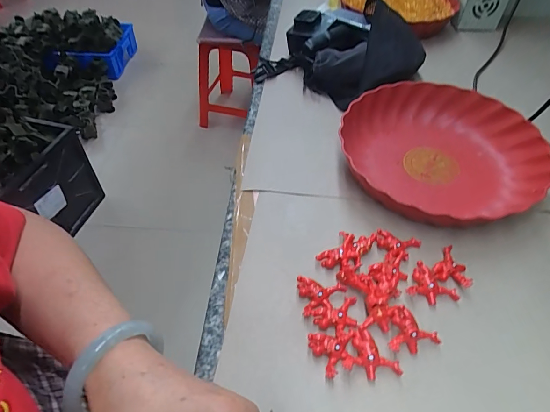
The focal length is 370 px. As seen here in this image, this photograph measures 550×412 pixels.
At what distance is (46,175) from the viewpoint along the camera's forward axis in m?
1.211

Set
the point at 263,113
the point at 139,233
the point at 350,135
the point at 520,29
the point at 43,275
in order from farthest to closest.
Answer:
the point at 139,233 > the point at 520,29 > the point at 263,113 > the point at 350,135 > the point at 43,275

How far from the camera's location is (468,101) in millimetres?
539

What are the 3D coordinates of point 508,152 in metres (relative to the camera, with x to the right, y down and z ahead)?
(0.314, -0.071, 0.497)

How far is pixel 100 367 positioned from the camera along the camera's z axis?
0.676 ft

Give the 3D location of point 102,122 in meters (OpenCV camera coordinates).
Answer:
(-0.918, -0.446, 1.939)

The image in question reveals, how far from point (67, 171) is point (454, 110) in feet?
3.997

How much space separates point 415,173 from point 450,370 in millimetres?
251

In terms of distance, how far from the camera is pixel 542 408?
11.93 inches

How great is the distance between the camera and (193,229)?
55.10 inches

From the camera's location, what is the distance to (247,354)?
0.328 m

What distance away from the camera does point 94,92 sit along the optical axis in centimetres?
205.6

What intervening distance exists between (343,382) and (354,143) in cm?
30.4

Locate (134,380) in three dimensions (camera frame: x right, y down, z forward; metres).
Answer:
(-0.074, 0.093, 0.191)

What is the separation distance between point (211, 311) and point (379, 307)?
161mm

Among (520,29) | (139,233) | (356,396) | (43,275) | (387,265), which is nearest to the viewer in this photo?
(43,275)

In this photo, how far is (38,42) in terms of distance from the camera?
226.1cm

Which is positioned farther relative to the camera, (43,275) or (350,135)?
(350,135)

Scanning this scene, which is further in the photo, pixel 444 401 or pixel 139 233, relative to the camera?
pixel 139 233

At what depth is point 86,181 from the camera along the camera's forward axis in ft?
4.462

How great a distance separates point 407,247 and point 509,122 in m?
0.262

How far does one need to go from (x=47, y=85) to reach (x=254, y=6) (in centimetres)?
121.2

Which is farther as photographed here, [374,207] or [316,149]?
[316,149]
